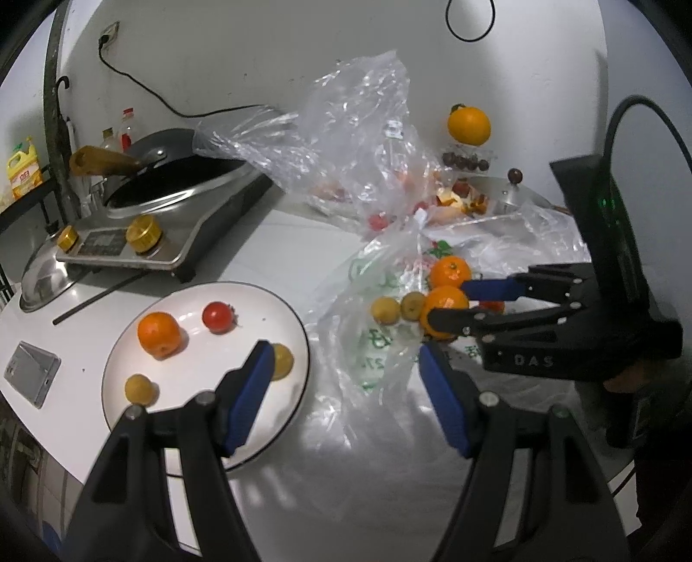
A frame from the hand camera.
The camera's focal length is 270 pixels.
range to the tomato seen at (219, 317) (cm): 20
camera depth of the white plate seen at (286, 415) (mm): 143
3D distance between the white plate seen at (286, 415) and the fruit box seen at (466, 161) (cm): 58
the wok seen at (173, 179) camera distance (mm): 333
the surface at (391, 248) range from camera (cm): 28
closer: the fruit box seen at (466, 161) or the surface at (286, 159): surface at (286, 159)
